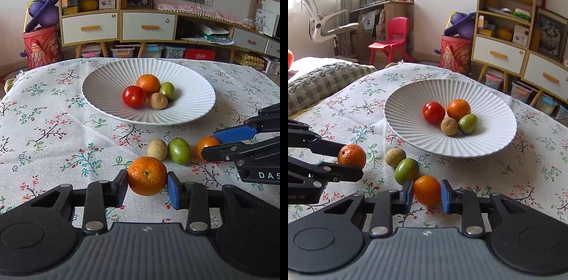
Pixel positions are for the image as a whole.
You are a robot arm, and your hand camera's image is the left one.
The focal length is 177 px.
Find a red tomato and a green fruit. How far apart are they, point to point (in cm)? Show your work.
Red tomato: pixel (134, 97), depth ~ 25.6 cm
Green fruit: pixel (179, 151), depth ~ 19.9 cm
Offset in the image plane ~ 9.2 cm
Depth offset = 25.6 - 19.9 = 5.7 cm
Total distance = sqrt(offset in the image plane**2 + depth offset**2) = sqrt(9.2**2 + 5.7**2) = 10.8 cm
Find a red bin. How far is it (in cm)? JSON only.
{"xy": [42, 44], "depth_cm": 90.4}
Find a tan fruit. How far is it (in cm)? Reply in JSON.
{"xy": [157, 149], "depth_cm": 20.1}
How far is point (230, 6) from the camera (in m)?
1.22
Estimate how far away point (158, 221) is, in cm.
15.6
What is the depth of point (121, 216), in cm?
15.7
